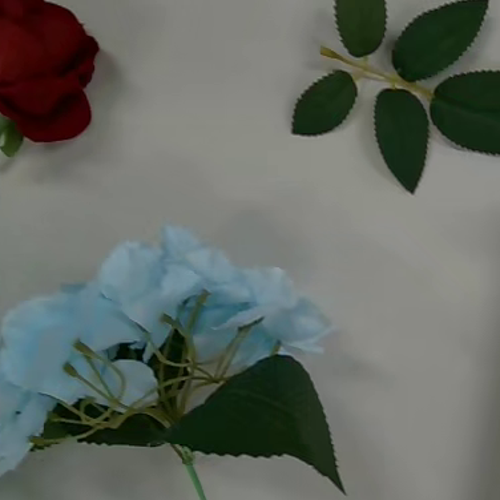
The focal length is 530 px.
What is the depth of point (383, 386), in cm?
31.0
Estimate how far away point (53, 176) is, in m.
0.34
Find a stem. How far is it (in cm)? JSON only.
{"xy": [197, 483], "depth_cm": 32.7}
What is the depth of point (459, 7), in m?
0.29
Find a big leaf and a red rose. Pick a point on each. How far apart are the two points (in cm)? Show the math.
Big leaf: pixel (478, 111), depth ≈ 29.0 cm
Red rose: pixel (39, 65), depth ≈ 28.9 cm
Difference in the image plane ≈ 24.6 cm
Depth difference = 29.0 - 28.9 = 0.1 cm
Distance = √(difference in the image plane² + depth difference²) = √(24.6² + 0.1²) = 24.6 cm
